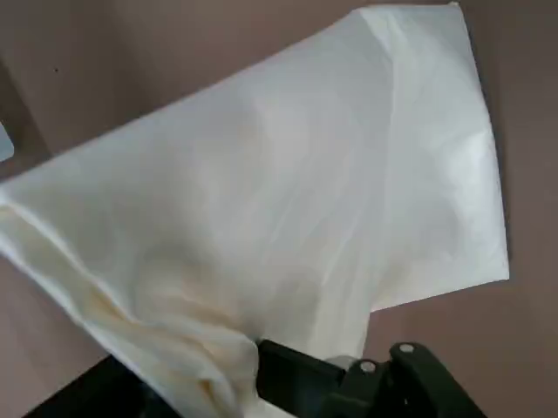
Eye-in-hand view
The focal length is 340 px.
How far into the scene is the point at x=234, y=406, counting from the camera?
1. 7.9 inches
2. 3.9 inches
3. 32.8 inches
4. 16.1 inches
2
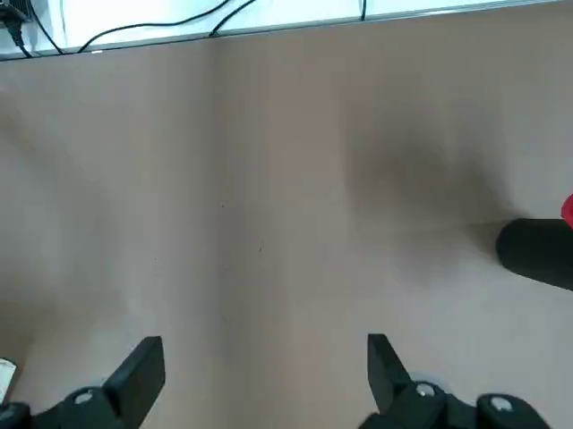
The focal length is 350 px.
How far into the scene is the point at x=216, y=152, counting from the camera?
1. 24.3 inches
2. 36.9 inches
1
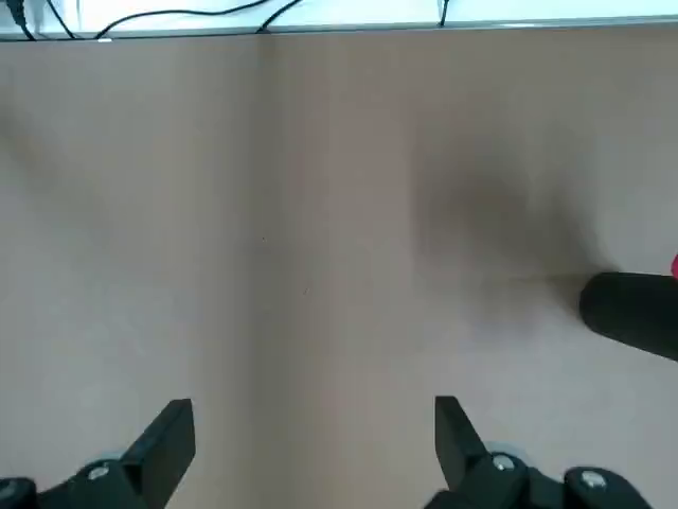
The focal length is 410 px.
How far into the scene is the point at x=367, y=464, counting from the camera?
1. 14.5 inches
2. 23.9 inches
2
